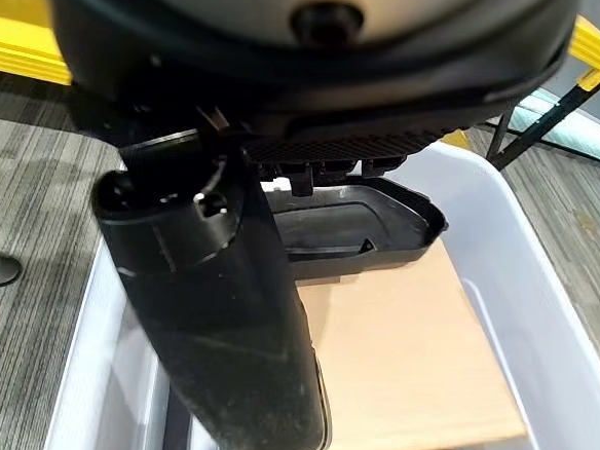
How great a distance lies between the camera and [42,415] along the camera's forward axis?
1.562ft

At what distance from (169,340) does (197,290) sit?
1.5 cm

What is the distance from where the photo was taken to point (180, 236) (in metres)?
0.055

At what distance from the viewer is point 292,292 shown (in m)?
0.079

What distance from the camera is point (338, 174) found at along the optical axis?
123mm

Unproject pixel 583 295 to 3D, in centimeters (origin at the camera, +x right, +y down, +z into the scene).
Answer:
(103.2, 25.7, 108.6)

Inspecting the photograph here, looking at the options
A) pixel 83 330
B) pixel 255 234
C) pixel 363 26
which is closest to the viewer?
pixel 363 26

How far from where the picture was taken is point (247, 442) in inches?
3.49

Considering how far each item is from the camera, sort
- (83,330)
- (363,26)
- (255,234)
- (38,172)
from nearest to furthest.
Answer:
1. (363,26)
2. (255,234)
3. (83,330)
4. (38,172)

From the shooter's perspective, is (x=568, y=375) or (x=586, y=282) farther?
(x=586, y=282)

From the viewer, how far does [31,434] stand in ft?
1.509

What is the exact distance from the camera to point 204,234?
0.057m

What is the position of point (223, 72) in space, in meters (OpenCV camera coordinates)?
(-0.012, -0.023, 0.049)

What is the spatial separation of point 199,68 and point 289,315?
0.184ft

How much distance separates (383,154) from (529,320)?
11.10 inches

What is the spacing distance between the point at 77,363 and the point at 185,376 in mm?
161

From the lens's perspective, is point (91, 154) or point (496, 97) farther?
point (91, 154)

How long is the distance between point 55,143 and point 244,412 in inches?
34.88

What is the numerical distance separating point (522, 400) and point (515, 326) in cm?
6.2

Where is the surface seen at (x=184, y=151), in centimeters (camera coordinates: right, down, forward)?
(-2.1, -1.3, 5.8)

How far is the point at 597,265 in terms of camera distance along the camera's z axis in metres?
1.228

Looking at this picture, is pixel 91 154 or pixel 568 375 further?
pixel 91 154

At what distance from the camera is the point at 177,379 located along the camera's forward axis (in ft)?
0.233
